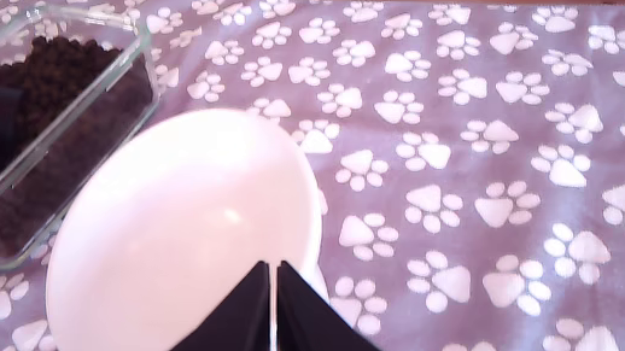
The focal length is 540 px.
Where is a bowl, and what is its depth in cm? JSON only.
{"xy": [209, 197], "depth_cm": 27.0}
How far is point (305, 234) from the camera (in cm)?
21.0
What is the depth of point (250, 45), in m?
0.446
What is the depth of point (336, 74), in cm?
40.2
